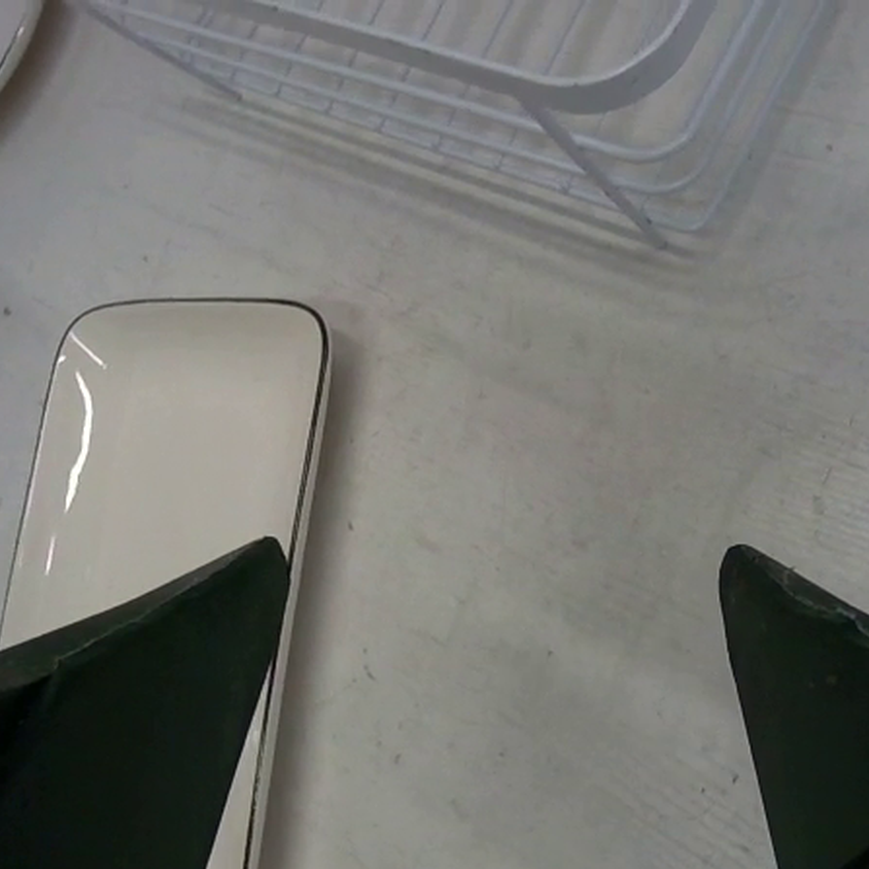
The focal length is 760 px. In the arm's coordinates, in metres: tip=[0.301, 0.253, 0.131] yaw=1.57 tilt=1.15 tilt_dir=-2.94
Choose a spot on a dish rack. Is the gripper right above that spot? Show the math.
Dish rack: at (617, 144)
Spot straight below the gripper: (653, 596)
Gap right in the image: about -0.006 m
Gap up in the image: about 0.162 m
Image right, in the arm's axes = (cos(yaw), sin(yaw)) = (cos(1.57), sin(1.57)) = (0.001, 1.000)
Image up, in the arm's axes = (-sin(yaw), cos(yaw)) = (-1.000, 0.001)
Move = gap right * image right + gap up * image up = -0.006 * (0.001, 1.000) + 0.162 * (-1.000, 0.001) = (-0.162, -0.006) m
New position = tip + move = (0.301, 0.253) + (-0.162, -0.006) = (0.139, 0.247) m
Length of the move = sqrt((-0.162)^2 + (-0.006)^2) = 0.162 m
Lined up (within 0.02 m)? 0.162 >= 0.02, so no
